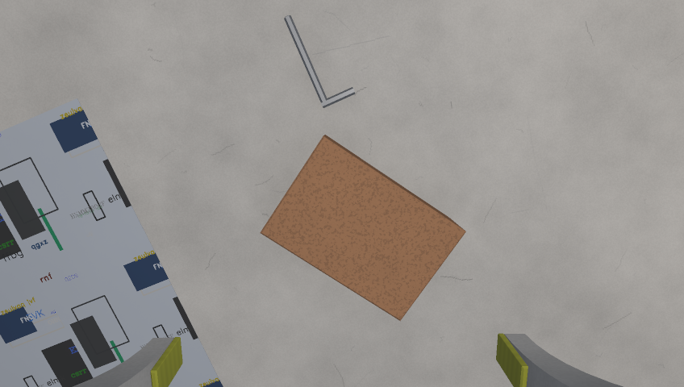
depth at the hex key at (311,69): 0.209 metres.
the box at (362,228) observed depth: 0.195 metres.
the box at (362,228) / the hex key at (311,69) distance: 0.086 metres.
